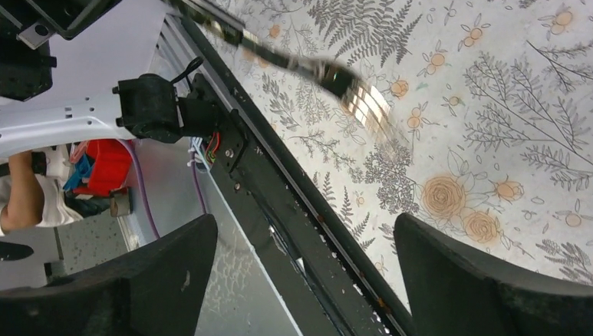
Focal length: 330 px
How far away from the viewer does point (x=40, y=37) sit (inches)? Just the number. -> 8.0
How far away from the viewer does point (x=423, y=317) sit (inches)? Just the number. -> 4.3
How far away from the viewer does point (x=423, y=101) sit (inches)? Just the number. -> 12.5
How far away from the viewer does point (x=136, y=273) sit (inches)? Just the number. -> 3.2
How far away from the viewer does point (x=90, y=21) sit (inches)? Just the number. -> 7.8
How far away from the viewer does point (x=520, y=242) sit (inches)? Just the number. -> 10.2
